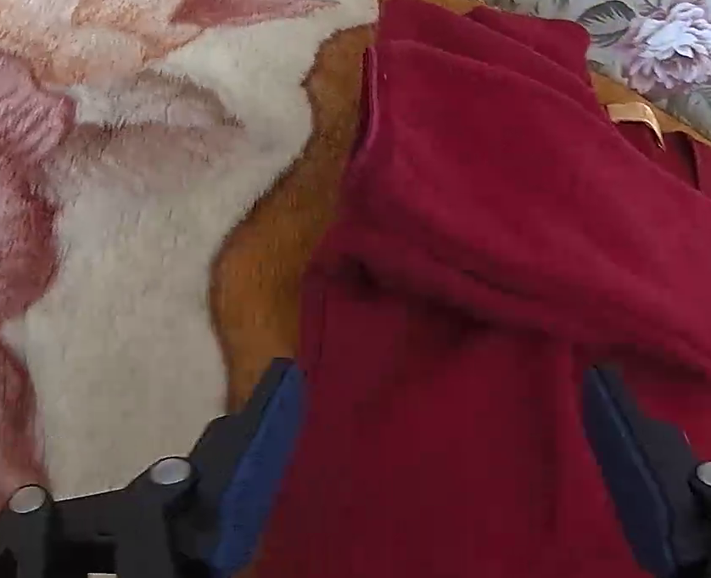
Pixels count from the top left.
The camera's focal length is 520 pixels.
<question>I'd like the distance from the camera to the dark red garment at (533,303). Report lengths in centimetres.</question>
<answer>approx. 16.7 centimetres</answer>
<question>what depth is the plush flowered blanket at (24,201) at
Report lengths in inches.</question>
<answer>approx. 6.1 inches</answer>
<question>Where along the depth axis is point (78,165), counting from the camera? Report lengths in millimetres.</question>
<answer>approx. 167 millimetres</answer>
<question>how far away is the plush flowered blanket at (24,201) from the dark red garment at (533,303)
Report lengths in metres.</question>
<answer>approx. 0.179 metres</answer>
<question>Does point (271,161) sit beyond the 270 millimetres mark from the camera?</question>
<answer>nope</answer>
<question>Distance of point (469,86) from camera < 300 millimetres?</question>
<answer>yep</answer>
